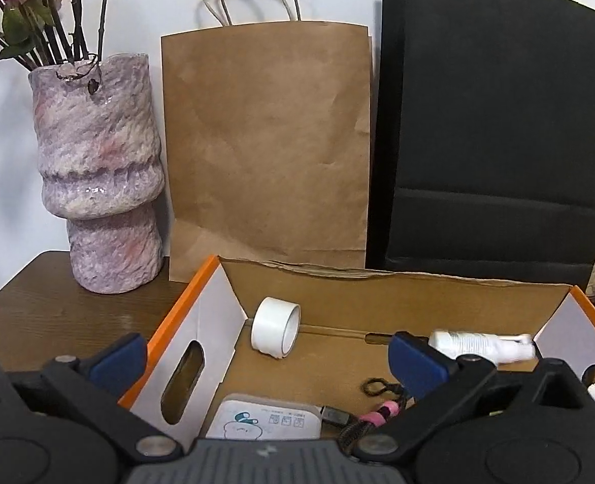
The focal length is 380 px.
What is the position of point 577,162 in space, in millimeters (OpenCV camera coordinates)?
(271, -75, 285)

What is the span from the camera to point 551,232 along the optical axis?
0.317 metres

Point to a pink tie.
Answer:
(372, 420)

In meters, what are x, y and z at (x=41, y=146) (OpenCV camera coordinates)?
(-0.239, -0.091, 0.289)

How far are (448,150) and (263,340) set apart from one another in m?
0.215

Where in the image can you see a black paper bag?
[498, 131]

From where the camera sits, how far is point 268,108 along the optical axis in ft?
1.089

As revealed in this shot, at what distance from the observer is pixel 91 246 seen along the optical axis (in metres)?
0.344

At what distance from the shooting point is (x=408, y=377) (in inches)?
4.63

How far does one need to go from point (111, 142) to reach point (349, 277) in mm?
237

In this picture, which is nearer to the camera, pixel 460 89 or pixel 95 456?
pixel 95 456

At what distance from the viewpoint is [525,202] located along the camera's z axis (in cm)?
30.8

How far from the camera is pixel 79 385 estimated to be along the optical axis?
7.3cm

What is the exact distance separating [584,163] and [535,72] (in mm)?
103

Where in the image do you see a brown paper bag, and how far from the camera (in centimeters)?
[267,141], 34.1 centimeters

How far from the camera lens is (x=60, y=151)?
28.3 cm

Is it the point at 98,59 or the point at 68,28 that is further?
the point at 68,28

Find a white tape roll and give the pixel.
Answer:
(274,327)

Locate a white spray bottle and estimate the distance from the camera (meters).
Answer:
(479, 343), 0.280 meters

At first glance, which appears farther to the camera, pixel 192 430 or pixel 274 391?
pixel 274 391

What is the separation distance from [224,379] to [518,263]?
29.5cm

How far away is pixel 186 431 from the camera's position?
0.211m

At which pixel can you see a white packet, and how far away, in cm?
[263, 418], 19.8 cm
